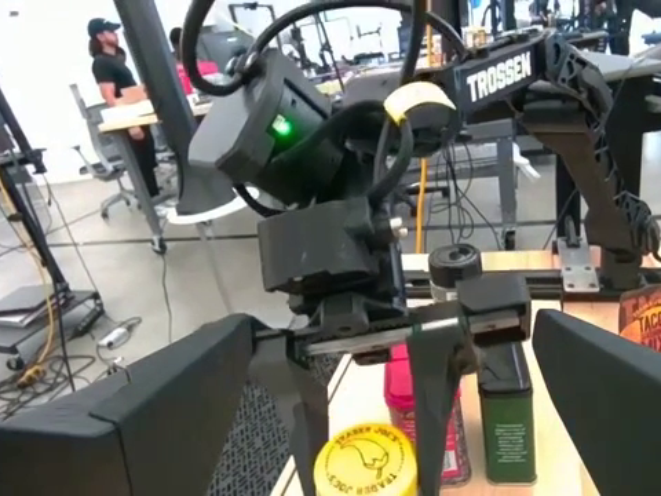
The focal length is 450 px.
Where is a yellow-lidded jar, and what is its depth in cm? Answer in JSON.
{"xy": [365, 462], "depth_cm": 20.4}
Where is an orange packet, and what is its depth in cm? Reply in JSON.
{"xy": [650, 303], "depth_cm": 51.0}
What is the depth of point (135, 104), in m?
3.147
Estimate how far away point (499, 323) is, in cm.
23.0
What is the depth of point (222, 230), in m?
3.630
